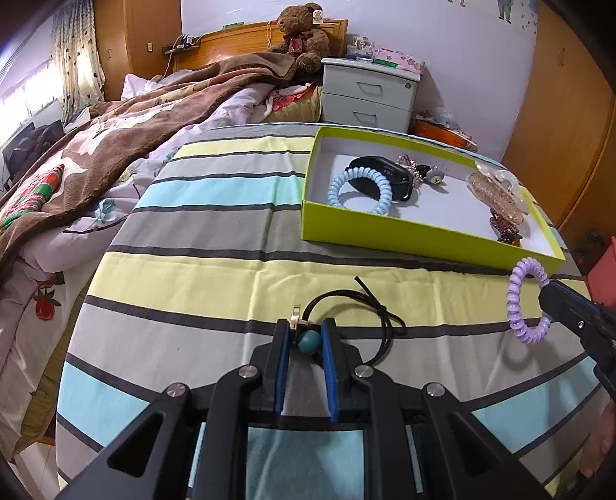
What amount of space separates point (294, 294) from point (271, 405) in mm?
82

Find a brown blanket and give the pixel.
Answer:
(115, 146)

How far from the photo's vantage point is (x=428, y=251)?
15.7 cm

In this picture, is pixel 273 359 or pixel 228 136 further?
pixel 228 136

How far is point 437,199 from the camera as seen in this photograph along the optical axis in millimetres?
209

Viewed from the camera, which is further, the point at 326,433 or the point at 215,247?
the point at 215,247

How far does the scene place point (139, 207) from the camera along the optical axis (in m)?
0.195

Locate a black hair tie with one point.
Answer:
(385, 327)

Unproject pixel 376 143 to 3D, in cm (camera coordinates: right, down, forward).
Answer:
(8.3, -14.0, 23.7)

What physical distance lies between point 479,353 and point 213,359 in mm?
168

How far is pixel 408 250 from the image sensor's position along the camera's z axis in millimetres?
161

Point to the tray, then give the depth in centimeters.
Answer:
(404, 235), 14.8 centimeters

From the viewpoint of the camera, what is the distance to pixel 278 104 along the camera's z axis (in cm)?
73.4

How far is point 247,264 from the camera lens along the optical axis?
0.156m

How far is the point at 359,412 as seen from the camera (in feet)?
0.213

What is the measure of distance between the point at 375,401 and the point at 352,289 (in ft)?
0.290

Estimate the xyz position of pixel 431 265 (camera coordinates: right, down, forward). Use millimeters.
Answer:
(96, 1, 161)

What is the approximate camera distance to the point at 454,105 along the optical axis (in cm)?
90.0

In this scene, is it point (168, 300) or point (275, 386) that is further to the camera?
point (168, 300)

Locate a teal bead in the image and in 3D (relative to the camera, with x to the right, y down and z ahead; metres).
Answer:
[308,342], at (0.002, 0.040, 0.117)

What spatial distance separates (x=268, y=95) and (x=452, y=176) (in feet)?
2.589
